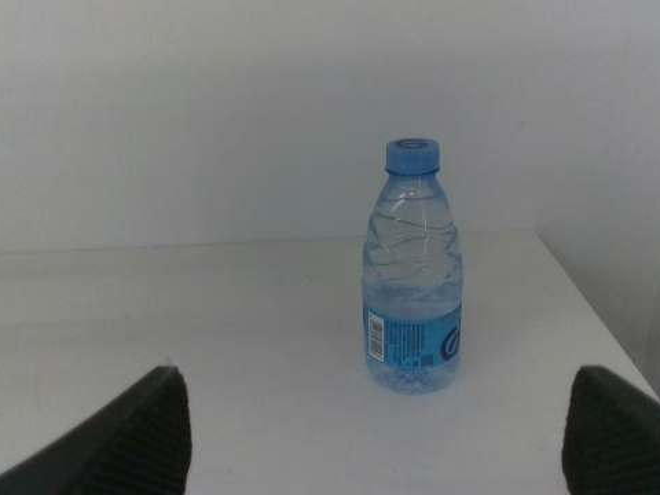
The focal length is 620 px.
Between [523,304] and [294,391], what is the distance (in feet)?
0.70

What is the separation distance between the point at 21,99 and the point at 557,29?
1.637ft

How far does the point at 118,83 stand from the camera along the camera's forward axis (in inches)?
22.96

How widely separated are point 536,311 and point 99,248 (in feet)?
1.45

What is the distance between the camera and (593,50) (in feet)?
1.88

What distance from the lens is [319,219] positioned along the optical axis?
0.65m

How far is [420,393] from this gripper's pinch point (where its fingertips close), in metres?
0.32

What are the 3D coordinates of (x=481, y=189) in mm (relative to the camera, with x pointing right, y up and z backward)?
(156, 60, -634)

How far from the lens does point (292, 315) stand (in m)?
0.53

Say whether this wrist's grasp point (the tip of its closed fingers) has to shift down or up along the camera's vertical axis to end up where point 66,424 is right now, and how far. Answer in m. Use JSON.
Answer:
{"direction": "down", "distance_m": 0.083}

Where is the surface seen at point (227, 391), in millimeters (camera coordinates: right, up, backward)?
(-72, -101, -438)

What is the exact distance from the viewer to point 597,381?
10.6 centimetres

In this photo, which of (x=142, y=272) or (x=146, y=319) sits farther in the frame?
(x=142, y=272)

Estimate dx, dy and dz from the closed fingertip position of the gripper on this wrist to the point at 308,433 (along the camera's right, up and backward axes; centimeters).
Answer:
(-2.3, -8.7, -27.9)

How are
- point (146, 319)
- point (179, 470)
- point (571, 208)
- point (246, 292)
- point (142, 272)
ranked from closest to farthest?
point (179, 470), point (146, 319), point (246, 292), point (142, 272), point (571, 208)

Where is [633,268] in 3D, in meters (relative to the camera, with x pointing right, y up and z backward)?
(0.331, -0.023, -0.674)

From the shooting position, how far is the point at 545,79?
585 millimetres

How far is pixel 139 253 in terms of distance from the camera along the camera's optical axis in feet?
2.11

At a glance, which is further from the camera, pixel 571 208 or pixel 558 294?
pixel 571 208

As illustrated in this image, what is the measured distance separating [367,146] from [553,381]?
291mm

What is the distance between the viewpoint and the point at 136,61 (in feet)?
1.88

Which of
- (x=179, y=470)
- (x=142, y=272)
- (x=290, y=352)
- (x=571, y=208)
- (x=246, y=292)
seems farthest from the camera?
(x=571, y=208)

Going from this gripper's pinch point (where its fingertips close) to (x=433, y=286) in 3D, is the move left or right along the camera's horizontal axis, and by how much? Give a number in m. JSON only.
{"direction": "right", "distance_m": 0.056}

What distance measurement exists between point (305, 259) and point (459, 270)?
0.24 m

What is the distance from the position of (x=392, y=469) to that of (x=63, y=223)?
447 millimetres

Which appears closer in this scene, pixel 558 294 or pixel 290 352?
pixel 290 352

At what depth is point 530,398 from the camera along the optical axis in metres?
0.42
